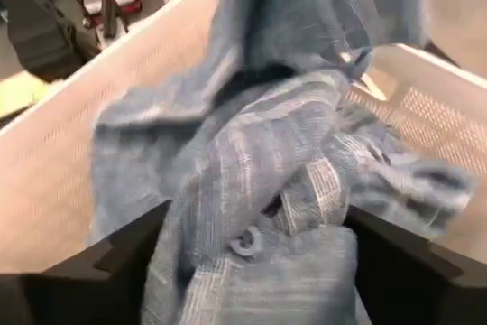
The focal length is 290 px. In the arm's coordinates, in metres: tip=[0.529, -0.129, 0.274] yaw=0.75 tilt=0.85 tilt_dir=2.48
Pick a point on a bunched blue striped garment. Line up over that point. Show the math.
Bunched blue striped garment: at (267, 162)
Where the gripper would land: (259, 214)
Offset right in the image ≈ 0.005 m
Offset up in the image ≈ 0.007 m
Image right, in the arm's axes = (cos(yaw), sin(yaw)) = (cos(0.75), sin(0.75)) = (0.732, 0.682)
Image up, in the arm's axes = (-sin(yaw), cos(yaw)) = (-0.682, 0.732)
Move = offset right · image right + offset up · image up = 0.005 · (0.732, 0.682) + 0.007 · (-0.682, 0.732) = (-0.001, 0.009) m
Target = tip + move = (0.529, -0.129) + (-0.001, 0.009) = (0.528, -0.120) m
Length of the move = √((-0.001)² + 0.009²) = 0.009 m
Lined up to begin with (within 0.02 m)? 0.009 < 0.02, so yes
